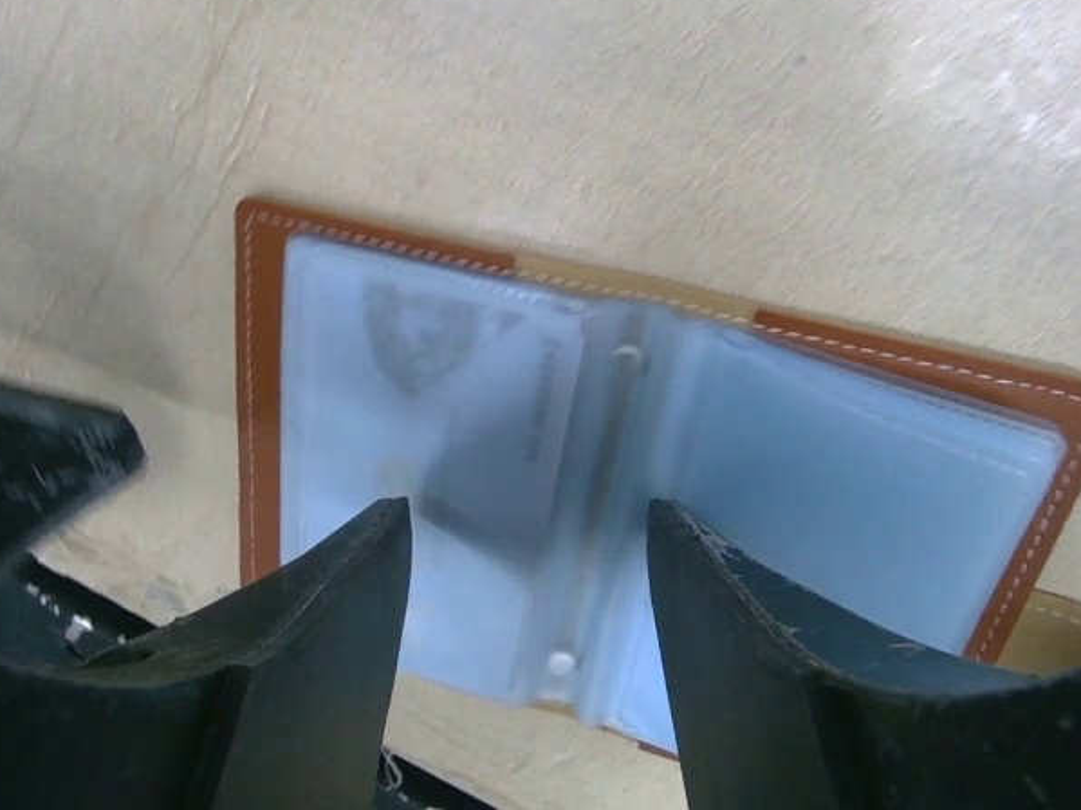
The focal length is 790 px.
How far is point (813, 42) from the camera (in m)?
0.120
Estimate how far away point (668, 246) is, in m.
0.137
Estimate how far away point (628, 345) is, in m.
0.141
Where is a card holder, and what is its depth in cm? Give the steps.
Pixel: (497, 394)
Opposite edges: (243, 414), (1016, 603)
Apparent size = sqrt((1016 - 243)^2 + (603 - 414)^2) = 796 px
Physical size: about 16.0 cm
Distance = focal length * physical size / apparent size = 790 * 16.0 / 796 = 15.9 cm
